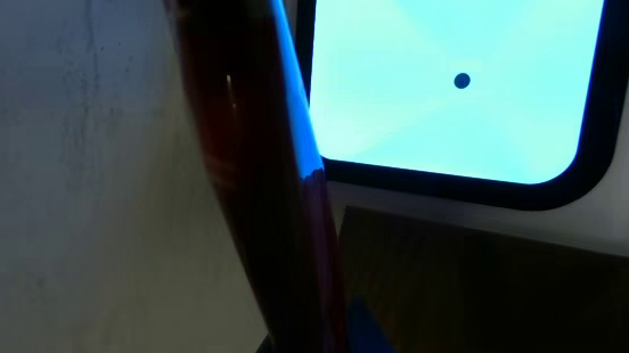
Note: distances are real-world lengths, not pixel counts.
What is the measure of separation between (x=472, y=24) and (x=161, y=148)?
0.13 m

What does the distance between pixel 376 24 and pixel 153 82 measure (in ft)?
0.30

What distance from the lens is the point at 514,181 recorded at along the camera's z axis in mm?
90

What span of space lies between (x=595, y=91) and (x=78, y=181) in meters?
0.17

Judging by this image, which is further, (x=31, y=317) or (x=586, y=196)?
(x=31, y=317)

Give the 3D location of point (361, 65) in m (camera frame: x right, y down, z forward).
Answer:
(0.014, -0.033, 0.110)

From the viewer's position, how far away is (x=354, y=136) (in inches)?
4.41

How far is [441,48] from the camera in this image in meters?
0.10

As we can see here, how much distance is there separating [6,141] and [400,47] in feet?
0.44

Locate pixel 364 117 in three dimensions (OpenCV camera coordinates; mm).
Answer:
(15, -17, 110)

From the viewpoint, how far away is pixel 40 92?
0.13 m

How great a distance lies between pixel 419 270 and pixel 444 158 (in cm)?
11.1

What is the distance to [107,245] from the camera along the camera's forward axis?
160 millimetres

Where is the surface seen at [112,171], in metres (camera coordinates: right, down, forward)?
(-0.082, -0.002, 0.150)

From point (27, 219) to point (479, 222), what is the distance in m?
0.16

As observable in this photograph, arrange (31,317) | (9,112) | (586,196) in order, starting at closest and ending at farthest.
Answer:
(586,196), (9,112), (31,317)

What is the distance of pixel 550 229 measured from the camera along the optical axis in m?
0.09

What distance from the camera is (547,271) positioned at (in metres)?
0.15

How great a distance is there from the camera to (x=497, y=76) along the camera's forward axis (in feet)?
0.30

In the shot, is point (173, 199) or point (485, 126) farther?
point (173, 199)

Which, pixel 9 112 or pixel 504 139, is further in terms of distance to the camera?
pixel 9 112

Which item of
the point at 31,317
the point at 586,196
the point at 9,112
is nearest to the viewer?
the point at 586,196

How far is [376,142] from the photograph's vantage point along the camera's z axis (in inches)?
4.28
